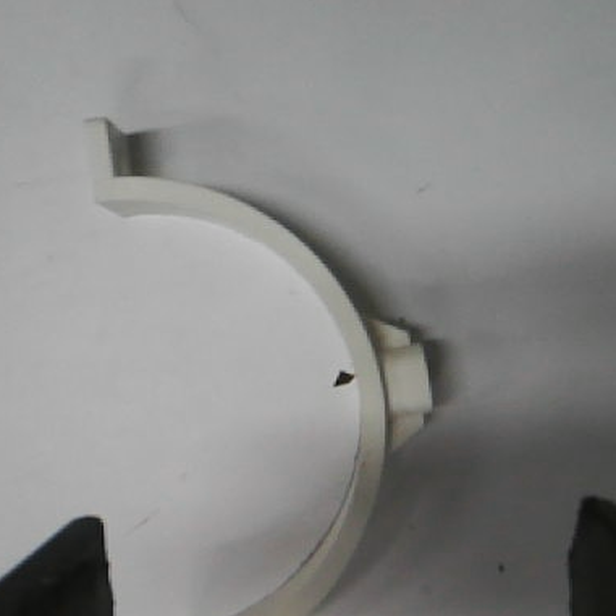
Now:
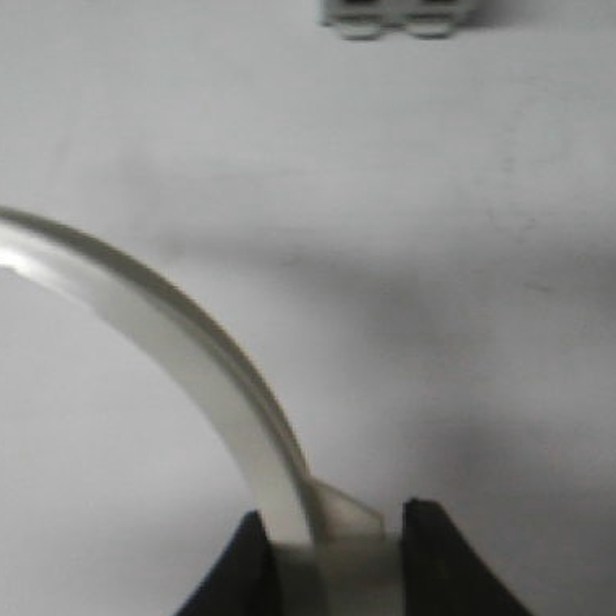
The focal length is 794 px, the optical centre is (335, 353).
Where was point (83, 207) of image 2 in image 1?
out of view
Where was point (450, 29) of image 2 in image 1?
out of view
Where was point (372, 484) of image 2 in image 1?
out of view
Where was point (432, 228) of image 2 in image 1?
out of view
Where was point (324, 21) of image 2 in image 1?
out of view
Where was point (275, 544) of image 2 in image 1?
on the gripper
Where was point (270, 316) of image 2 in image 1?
out of view
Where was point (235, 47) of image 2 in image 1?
out of view
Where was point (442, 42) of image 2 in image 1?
out of view
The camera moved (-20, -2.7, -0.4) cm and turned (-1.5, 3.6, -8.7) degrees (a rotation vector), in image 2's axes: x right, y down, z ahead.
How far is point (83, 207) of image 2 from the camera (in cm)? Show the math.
Same point in image 1: out of view, so can't triangulate
Depth ≈ 19.9 cm
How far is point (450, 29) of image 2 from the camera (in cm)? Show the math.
Same point in image 1: out of view, so can't triangulate
Depth ≈ 20.0 cm
